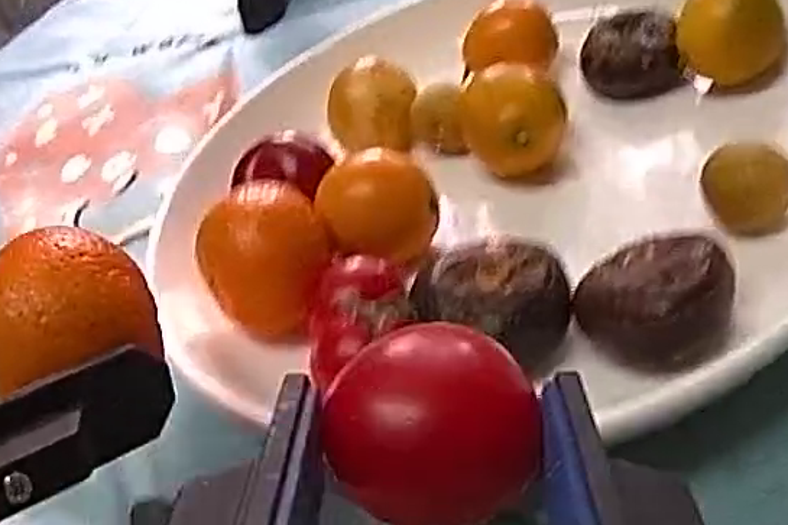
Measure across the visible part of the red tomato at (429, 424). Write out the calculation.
True size ≈ 2.9 cm
Edges: (378, 339), (486, 519)
Size in pixels = sqrt((486 - 378)^2 + (519 - 339)^2) = 210 px
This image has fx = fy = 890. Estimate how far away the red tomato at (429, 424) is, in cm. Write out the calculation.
Distance = focal length * true size / size in pixels = 890 * 2.9 / 210 = 12.3 cm
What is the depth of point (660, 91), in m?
0.329
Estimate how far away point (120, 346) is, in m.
0.152
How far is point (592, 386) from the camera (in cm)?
22.6
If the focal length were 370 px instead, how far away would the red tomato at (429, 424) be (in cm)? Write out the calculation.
Distance = focal length * true size / size in pixels = 370 * 2.9 / 210 = 5.1 cm
